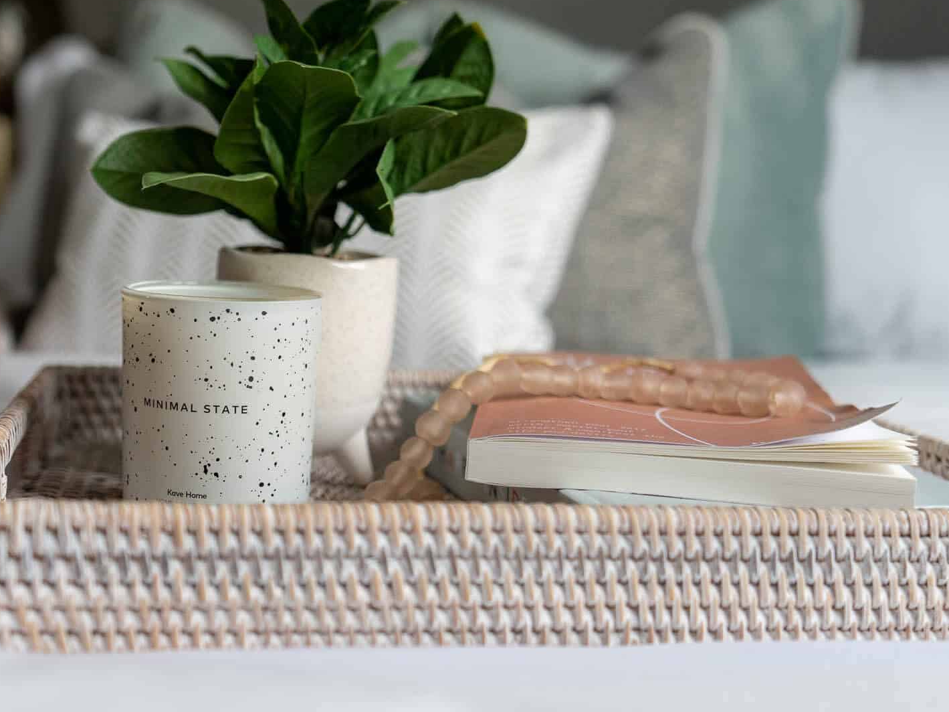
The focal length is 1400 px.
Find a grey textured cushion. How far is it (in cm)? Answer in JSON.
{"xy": [653, 209], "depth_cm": 109.6}
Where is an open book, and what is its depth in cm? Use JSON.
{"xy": [695, 448], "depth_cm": 58.0}
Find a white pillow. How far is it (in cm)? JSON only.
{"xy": [435, 246], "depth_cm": 97.4}
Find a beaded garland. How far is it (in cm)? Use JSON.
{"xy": [583, 386], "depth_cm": 65.9}
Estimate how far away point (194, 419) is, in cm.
57.8
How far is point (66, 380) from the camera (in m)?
0.746
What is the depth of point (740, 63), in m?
1.188
